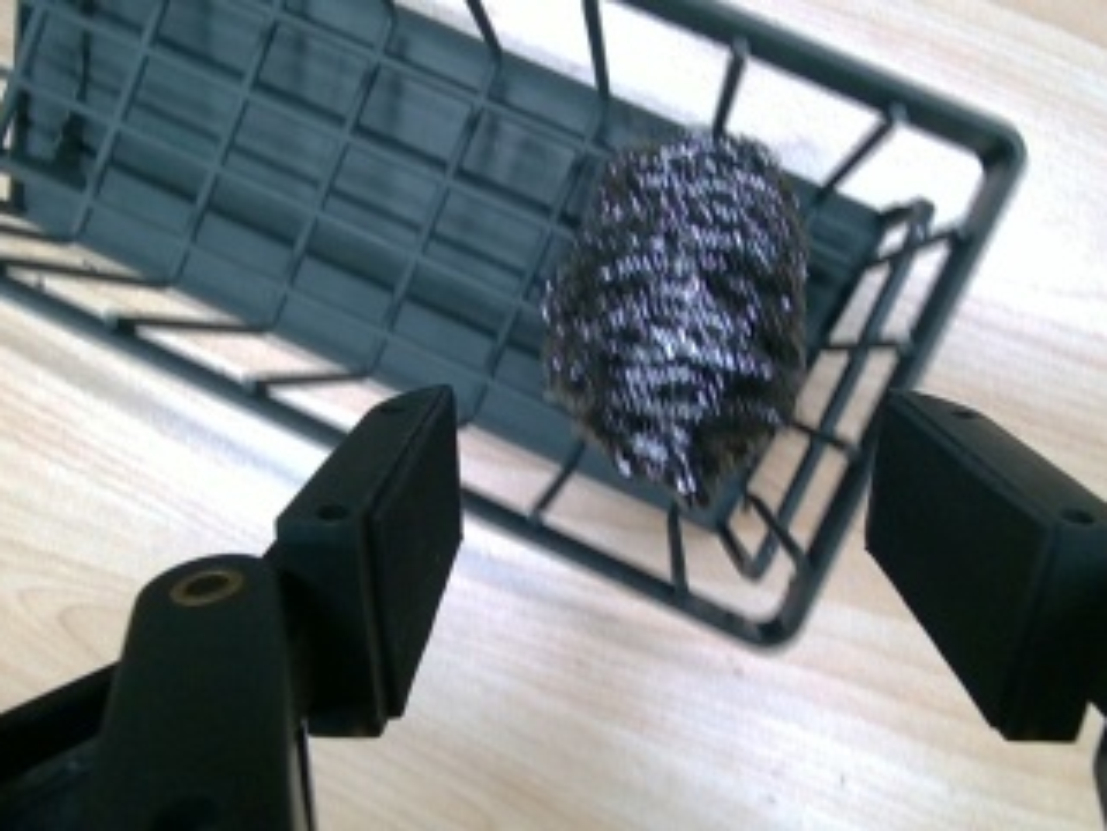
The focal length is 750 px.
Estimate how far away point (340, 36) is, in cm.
19.5
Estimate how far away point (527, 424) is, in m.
0.211
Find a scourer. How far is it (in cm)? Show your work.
Location: (672, 292)
Edges: (674, 140), (674, 493)
Apparent size = 493 − 140 = 353 px
Physical size ≈ 6.6 cm
Depth = focal length × physical size / apparent size = 750 × 6.6 / 353 = 14.0 cm
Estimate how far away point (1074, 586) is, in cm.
7.0
